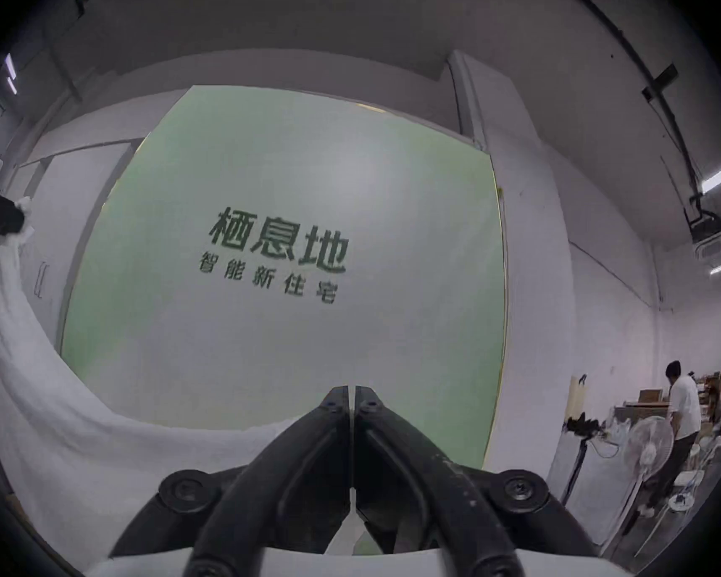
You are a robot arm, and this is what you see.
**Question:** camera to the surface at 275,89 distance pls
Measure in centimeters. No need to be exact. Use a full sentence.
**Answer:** Along the camera's viewing axis, the surface at 275,89 is 57 cm out.

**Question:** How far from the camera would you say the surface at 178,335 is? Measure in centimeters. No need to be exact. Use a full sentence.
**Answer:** Measured from the camera, the surface at 178,335 is 38 cm away.

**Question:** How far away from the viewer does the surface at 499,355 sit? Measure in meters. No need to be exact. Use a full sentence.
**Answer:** From the viewpoint of this photo, the surface at 499,355 is 0.51 m away.

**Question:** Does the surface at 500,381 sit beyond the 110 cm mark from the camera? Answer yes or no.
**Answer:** No

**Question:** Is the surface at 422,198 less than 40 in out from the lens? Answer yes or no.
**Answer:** Yes

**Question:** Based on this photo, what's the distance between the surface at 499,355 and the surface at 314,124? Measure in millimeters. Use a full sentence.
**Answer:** Measured point to point, the surface at 499,355 and the surface at 314,124 are 784 mm apart.

